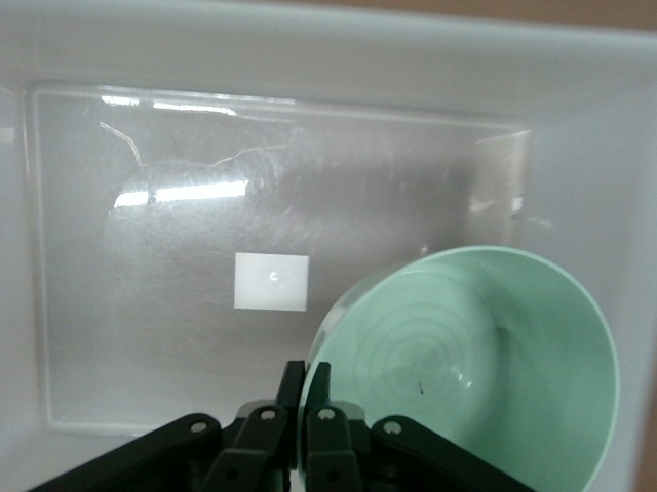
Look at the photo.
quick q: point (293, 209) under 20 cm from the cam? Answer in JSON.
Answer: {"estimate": false}
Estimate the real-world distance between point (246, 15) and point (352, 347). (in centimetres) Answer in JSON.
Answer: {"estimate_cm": 13.9}
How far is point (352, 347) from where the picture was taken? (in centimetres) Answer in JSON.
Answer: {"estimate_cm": 18.5}
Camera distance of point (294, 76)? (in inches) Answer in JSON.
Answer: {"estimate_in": 7.5}
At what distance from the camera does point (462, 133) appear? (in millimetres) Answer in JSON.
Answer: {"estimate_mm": 238}
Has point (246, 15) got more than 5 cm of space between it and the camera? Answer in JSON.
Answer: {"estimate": true}
